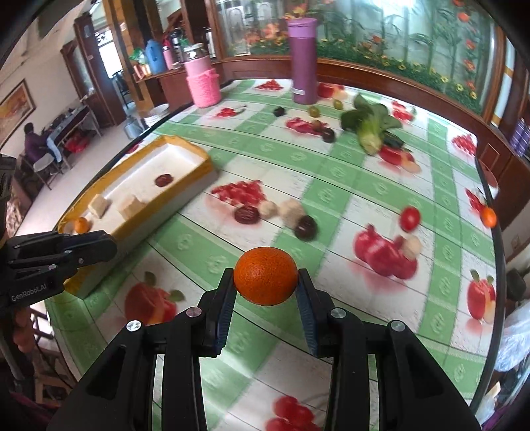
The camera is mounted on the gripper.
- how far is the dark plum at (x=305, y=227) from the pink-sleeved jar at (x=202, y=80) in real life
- about 45.6 cm
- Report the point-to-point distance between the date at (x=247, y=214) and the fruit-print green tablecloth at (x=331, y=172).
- about 14.1 cm
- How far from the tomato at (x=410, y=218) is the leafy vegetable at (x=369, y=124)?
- about 18.2 cm
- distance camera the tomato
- about 19.8 cm
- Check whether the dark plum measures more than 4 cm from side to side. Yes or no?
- no
